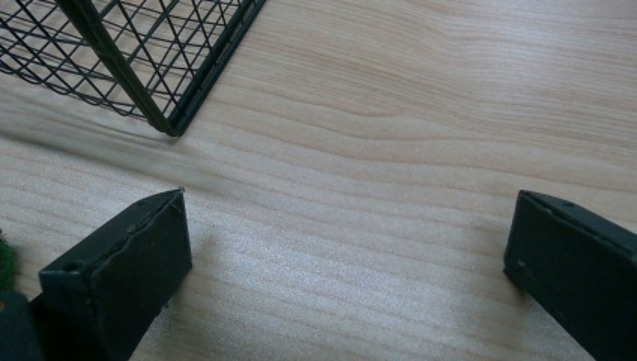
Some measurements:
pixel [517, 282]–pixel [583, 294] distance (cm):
2.6
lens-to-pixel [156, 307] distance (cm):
7.0
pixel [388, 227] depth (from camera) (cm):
10.0
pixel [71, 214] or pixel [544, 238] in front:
pixel [544, 238]
